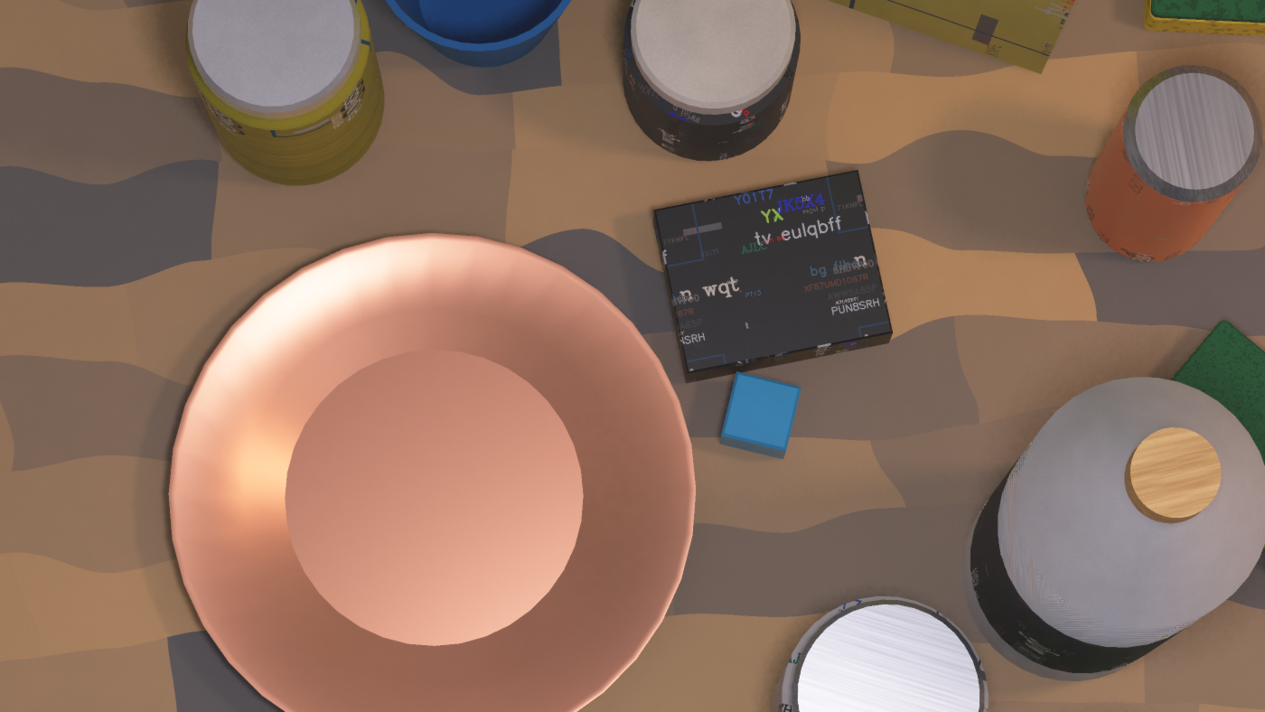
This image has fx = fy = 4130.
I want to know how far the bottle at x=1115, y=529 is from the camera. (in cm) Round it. approx. 139 cm
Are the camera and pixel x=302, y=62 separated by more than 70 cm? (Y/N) Y
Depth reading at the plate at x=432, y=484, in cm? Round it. approx. 167 cm
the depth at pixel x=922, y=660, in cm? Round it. approx. 152 cm
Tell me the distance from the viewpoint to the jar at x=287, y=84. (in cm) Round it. approx. 156 cm
